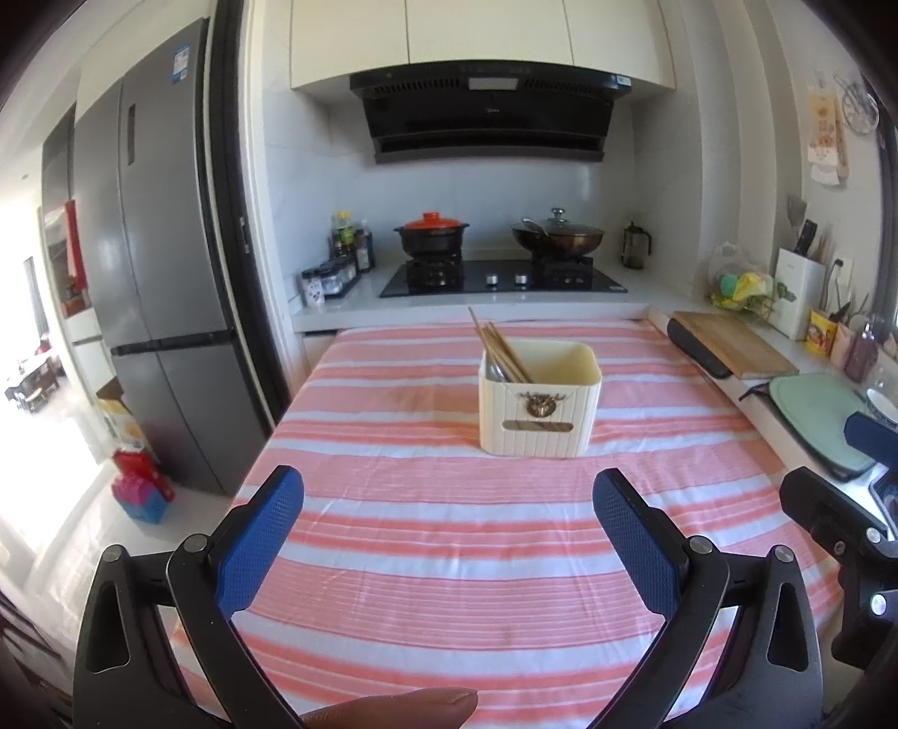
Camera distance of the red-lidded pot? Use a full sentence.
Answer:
The z-distance from the camera to the red-lidded pot is 103.3 centimetres.
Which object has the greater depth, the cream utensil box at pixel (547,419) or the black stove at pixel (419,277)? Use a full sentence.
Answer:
Of the cream utensil box at pixel (547,419) and the black stove at pixel (419,277), the more distant from the viewpoint is the black stove.
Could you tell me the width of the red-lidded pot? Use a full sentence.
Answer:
The real-world width of the red-lidded pot is close to 20.4 centimetres.
